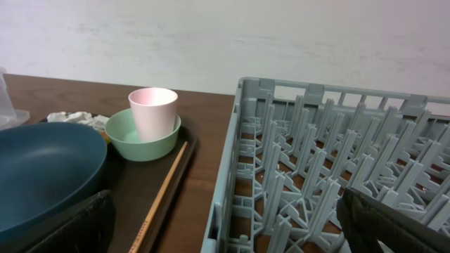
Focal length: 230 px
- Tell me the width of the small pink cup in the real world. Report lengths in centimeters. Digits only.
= 6.4
